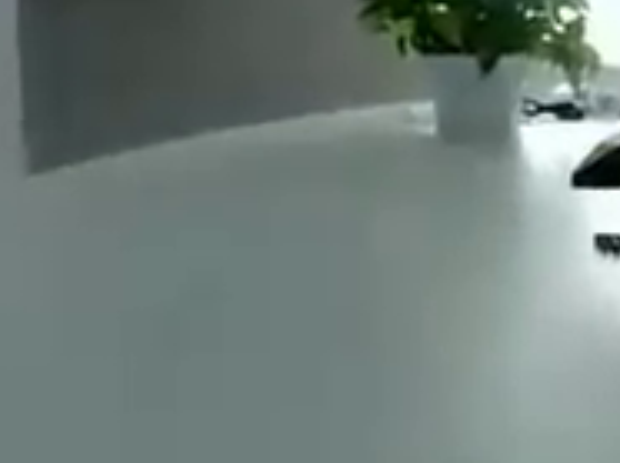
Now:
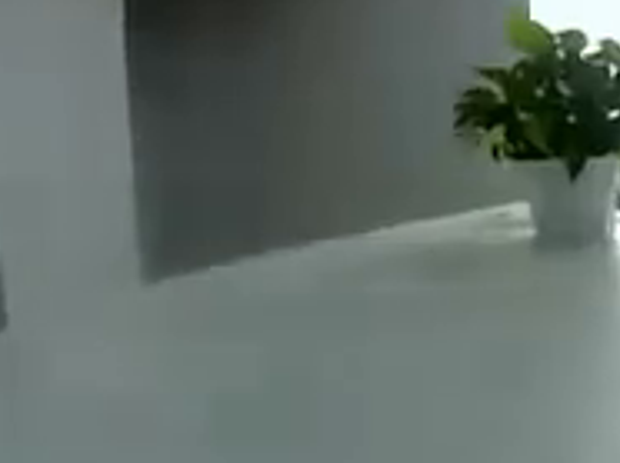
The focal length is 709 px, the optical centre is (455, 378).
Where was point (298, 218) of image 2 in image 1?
[186, 110]
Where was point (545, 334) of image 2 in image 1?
[467, 232]
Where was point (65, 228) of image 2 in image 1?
out of view
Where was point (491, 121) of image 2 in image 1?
[399, 13]
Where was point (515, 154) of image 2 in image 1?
[423, 48]
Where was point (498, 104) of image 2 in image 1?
out of view
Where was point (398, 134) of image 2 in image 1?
[294, 28]
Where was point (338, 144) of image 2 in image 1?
[231, 36]
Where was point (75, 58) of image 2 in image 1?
out of view
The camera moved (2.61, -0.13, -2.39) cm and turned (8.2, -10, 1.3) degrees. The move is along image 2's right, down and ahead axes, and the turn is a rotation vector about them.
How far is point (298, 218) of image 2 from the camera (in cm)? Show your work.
Match in image 1: (186, 110)
Lens distortion: too large to triangulate
Estimated depth ≈ 298.2 cm
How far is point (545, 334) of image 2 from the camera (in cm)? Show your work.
Match in image 1: (467, 232)
Lens distortion: small
Corrected for the turn = (467, 232) rotated by (-8.2, 10, -1.3) degrees = (589, 332)
Disparity in x = 589 - 545 = 44 px
Pixels from centre = 589 - 455 = 134 px
Depth = (focal length · move right - pixels from centre · move ahead) / disparity = (709 · 2.61 - 134 · (-2.39)) / 44 = (1850.49 - (-320.26)) / 44 = 2170.75 / 44 = 49.3 cm
